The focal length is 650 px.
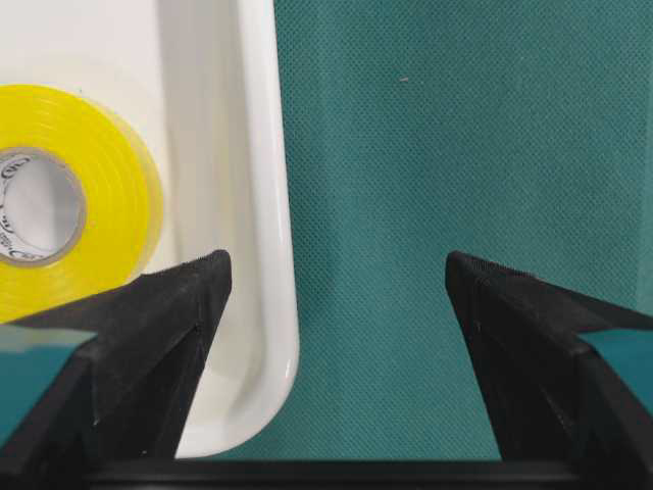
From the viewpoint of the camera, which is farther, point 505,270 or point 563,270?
point 563,270

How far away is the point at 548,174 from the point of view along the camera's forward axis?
216mm

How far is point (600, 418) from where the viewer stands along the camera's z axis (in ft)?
0.282

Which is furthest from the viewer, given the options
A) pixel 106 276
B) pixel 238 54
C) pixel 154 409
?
pixel 106 276

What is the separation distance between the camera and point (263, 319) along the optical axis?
0.589 feet

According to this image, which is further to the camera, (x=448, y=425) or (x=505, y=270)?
(x=448, y=425)

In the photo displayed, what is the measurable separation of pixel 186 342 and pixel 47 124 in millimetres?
95

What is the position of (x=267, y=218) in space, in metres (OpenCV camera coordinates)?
(-0.013, -0.006, 0.176)

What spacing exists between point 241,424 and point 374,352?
0.059m

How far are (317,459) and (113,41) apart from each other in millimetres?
160

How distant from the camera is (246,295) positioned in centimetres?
20.0

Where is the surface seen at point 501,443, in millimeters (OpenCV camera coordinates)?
(36, 40, 127)

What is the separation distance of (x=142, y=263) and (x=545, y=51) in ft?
0.485

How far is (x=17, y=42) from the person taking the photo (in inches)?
8.38

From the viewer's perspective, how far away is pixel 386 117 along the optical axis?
216mm

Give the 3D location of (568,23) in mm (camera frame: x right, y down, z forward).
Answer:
(83, -71, 211)

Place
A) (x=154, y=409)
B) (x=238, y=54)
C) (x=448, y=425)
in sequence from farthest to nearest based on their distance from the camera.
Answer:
(x=448, y=425) > (x=238, y=54) > (x=154, y=409)

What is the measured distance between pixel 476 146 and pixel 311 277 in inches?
2.77

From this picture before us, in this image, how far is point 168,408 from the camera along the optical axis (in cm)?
13.1

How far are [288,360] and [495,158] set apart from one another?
9.7 cm

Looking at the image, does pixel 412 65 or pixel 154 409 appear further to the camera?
pixel 412 65

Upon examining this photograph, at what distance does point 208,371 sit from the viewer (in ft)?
0.680

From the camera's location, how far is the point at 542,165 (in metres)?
0.216
